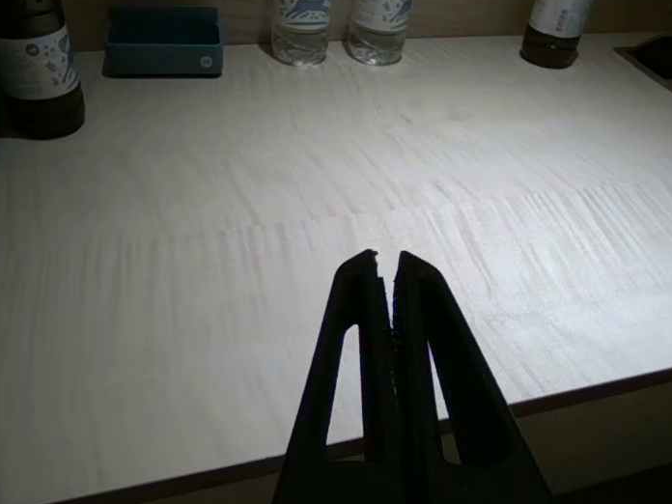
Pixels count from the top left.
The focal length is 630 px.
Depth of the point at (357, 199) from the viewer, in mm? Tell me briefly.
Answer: From the viewpoint of this photo, the point at (357, 199) is 527 millimeters away.
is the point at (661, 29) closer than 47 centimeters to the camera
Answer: No.
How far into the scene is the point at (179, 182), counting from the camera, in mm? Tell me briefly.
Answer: The point at (179, 182) sits 520 millimeters from the camera.
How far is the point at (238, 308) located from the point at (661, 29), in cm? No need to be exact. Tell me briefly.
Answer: Measured in 3D, the distance from the point at (238, 308) to the point at (661, 29) is 78 centimeters.
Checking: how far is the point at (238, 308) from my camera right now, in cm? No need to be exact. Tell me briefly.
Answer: Looking through the camera, the point at (238, 308) is about 42 centimeters away.
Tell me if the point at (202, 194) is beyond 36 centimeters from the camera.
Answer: Yes.
